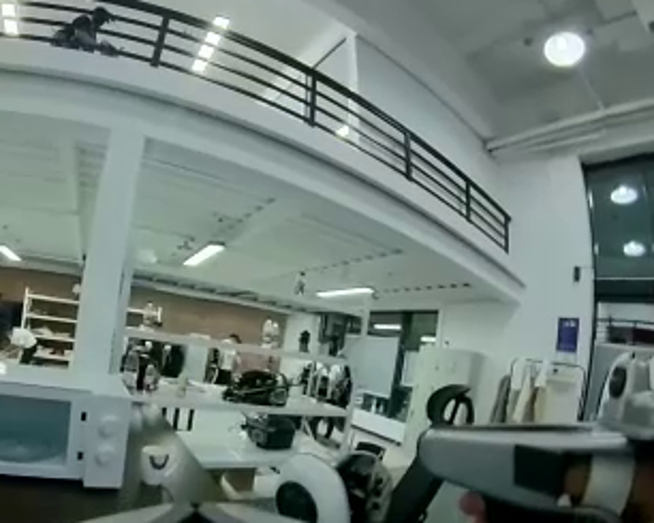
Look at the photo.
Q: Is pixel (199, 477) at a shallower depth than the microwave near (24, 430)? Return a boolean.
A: false
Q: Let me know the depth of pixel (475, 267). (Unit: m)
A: I'd say 3.884 m.
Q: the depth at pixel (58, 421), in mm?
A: 479 mm or so.
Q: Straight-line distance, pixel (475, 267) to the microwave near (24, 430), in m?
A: They're about 4.178 m apart.
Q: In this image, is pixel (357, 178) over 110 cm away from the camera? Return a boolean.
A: true
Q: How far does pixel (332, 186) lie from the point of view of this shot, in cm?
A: 253.4 cm, roughly.
